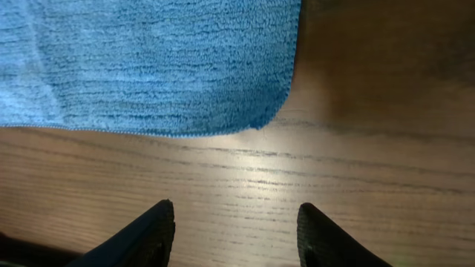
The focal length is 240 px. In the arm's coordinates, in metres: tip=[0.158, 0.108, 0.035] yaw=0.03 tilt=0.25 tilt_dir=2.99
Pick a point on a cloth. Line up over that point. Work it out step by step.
Cloth: pixel (165, 67)
Spot straight below the gripper: (257, 160)
Offset right in the picture ~ -0.050 m
Offset up in the picture ~ 0.052 m
Picture right, in the arm's axes = (cos(yaw), sin(yaw)) = (cos(0.03), sin(0.03)) = (1.000, 0.030)
Picture up, in the arm's axes = (-sin(yaw), cos(yaw)) = (-0.030, 1.000)
Move = offset right * picture right + offset up * picture up = -0.050 * (1.000, 0.030) + 0.052 * (-0.030, 1.000) = (-0.052, 0.050) m
Goal = tip + move = (0.158, 0.108) + (-0.052, 0.050) = (0.106, 0.158) m
Length of the move = sqrt((-0.052)**2 + 0.050**2) = 0.072 m
Already lined up (within 0.02 m)? 0.072 >= 0.02, so no
